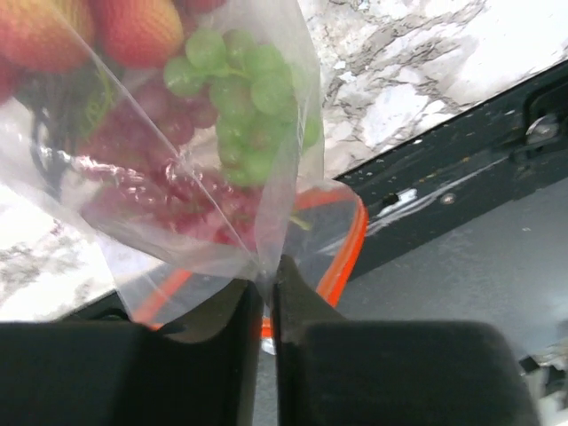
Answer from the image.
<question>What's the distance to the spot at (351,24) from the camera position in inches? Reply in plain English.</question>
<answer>The camera is 9.0 in from the spot at (351,24).</answer>
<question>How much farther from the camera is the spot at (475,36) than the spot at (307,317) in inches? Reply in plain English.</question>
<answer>6.8 in.</answer>
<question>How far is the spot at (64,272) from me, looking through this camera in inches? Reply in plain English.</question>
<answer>Depth: 11.4 in.</answer>
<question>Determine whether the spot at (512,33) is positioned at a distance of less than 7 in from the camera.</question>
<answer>No</answer>
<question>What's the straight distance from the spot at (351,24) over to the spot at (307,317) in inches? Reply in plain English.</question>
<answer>My estimate is 8.5 in.</answer>
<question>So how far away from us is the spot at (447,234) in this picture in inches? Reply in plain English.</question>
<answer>Maybe 14.4 in.</answer>
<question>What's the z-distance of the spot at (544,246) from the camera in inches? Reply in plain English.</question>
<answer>Its depth is about 16.5 in.</answer>
